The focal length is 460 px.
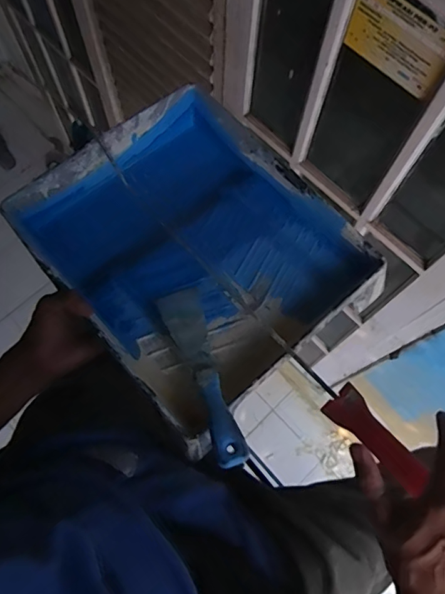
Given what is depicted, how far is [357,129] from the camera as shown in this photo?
3.835 ft

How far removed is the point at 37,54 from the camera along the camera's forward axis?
1.827 metres

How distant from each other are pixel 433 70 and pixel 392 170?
0.187 m

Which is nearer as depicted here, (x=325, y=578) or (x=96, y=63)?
(x=325, y=578)

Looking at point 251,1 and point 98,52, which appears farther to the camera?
point 98,52

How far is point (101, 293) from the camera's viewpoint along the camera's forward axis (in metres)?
0.535

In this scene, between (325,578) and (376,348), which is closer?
(325,578)

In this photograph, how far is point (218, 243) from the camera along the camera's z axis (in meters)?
0.557

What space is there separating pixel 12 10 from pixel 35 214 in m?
1.481

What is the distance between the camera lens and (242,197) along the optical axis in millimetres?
587

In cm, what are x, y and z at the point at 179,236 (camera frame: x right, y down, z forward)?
(-5.1, -7.2, 54.9)

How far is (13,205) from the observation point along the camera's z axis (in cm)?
52.9

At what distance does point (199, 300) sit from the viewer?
0.539m

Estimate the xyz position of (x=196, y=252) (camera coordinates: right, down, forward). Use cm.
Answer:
(-3.1, -5.2, 54.8)

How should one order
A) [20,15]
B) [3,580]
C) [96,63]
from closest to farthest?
[3,580] < [96,63] < [20,15]

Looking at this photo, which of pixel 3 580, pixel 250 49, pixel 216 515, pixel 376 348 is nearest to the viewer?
pixel 3 580

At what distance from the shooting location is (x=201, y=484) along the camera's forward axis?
0.488m

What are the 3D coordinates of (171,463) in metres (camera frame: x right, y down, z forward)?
(-0.056, 0.181, 0.505)

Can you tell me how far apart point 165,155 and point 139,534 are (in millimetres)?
452

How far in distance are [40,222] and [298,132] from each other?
20.83 inches

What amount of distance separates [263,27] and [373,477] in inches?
29.39

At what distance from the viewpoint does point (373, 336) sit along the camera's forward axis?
1262 millimetres

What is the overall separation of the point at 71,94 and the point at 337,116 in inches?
46.72
